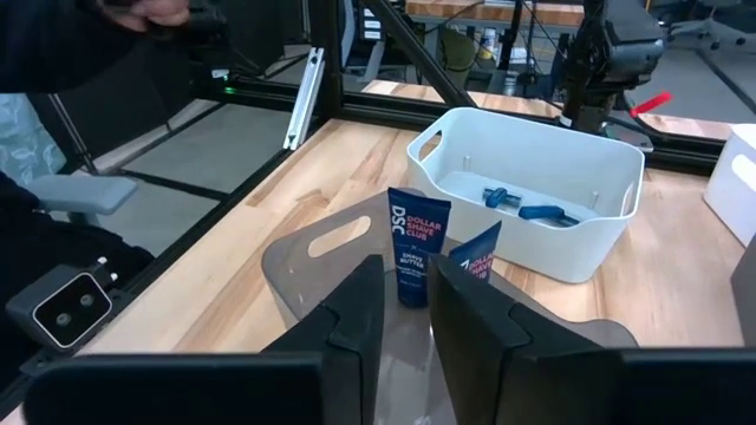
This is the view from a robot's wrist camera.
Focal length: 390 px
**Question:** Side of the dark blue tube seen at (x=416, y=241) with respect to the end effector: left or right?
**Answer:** right

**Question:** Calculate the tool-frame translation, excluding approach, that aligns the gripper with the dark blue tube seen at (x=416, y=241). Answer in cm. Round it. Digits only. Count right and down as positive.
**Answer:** (2, 6)

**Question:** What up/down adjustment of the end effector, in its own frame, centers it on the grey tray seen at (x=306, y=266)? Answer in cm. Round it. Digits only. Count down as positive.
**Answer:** 8

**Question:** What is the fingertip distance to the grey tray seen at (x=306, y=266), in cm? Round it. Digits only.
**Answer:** 18

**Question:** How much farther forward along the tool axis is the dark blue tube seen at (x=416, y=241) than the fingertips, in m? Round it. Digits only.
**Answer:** 0.15

